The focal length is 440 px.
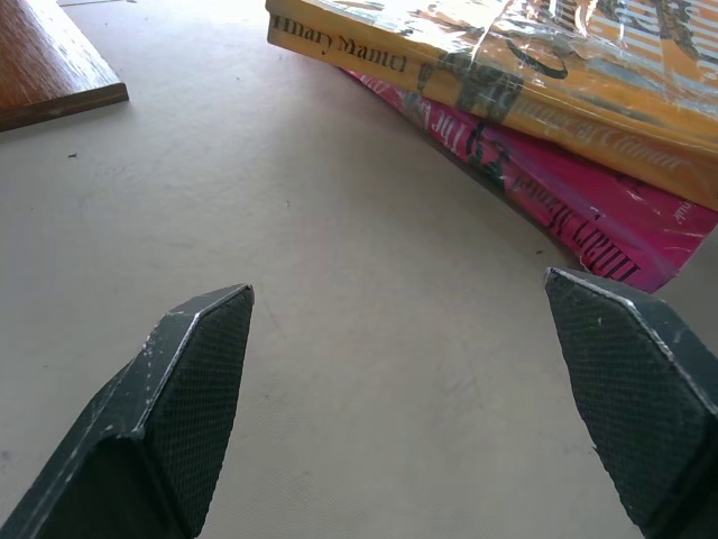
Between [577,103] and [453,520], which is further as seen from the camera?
[577,103]

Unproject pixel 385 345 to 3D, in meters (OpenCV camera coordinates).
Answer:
(0.009, 0.025, 0.151)

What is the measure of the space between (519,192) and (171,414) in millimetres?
175

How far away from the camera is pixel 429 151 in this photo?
219mm

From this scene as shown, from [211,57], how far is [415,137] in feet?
0.407

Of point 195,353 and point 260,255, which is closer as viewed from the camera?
point 195,353

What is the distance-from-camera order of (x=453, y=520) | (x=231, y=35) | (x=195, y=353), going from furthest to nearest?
(x=231, y=35)
(x=453, y=520)
(x=195, y=353)

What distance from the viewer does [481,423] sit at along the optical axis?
13.9 cm

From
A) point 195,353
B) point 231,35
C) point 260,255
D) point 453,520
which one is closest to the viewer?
point 195,353

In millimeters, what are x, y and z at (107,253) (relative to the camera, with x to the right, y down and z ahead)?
(-89, -6, 154)

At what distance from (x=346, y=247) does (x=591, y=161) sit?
0.109 metres

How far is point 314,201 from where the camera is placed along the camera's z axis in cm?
18.6

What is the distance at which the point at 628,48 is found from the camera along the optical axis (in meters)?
0.191

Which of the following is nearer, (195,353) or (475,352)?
(195,353)

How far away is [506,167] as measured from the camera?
0.646 feet

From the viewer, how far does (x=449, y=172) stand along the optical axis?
21.2 cm

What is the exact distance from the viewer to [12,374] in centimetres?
12.5

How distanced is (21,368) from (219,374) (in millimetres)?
86

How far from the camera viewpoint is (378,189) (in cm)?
19.7

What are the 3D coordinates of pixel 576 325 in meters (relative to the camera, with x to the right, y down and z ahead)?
(0.043, 0.011, 0.087)

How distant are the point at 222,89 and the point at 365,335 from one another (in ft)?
0.515

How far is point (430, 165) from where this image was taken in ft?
0.698

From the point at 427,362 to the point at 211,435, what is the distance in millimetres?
89
